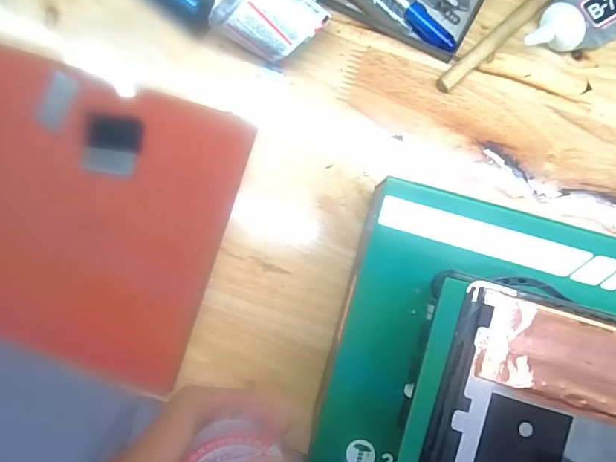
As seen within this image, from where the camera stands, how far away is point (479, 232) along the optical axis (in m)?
0.20

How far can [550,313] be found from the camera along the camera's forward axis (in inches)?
6.29

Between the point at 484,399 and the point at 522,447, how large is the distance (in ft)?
0.07

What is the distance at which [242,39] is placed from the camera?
267 mm

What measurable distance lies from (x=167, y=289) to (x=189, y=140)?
10.6cm

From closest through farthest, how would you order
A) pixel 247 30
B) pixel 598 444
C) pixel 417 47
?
pixel 598 444 < pixel 247 30 < pixel 417 47

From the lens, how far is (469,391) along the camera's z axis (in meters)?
0.16

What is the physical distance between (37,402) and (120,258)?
1514 mm

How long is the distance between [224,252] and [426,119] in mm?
168

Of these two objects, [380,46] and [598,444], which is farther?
[380,46]

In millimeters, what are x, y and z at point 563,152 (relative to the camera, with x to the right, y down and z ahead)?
(173, -54, 286)

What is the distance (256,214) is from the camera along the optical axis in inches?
11.90

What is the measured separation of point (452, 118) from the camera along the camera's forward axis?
0.953ft

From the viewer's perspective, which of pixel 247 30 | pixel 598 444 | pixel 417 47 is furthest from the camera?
pixel 417 47

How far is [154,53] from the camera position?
0.30 meters

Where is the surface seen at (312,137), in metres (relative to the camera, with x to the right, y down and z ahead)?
(0.003, -0.065, 0.296)

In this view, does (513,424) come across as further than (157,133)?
No

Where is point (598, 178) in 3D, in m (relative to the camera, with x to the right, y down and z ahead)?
(0.196, -0.036, 0.286)

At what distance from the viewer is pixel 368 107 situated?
11.58 inches

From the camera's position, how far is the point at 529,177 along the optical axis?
28.8 centimetres

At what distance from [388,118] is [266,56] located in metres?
0.09

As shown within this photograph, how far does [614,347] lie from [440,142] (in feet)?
0.56
